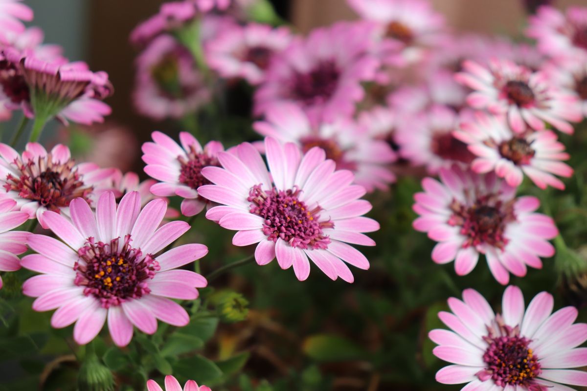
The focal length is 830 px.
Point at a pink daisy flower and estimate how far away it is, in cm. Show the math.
Position in the image: (112, 269)
Endpoints: (23, 265), (206, 251)
Apparent size = sqrt((206 - 23)^2 + (265 - 251)^2) = 184 px
True size: about 5.0 cm
Depth = focal length * true size / apparent size = 830 * 5.0 / 184 = 22.6 cm
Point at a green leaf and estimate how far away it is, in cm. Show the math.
Position in the image: (331, 348)
Endpoints: (303, 345), (365, 353)
Apparent size = sqrt((365 - 303)^2 + (353 - 345)^2) = 63 px
True size: about 2.5 cm
Depth = focal length * true size / apparent size = 830 * 2.5 / 63 = 32.9 cm
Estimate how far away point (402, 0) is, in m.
0.416
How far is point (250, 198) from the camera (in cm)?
24.9
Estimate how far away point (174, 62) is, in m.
0.430
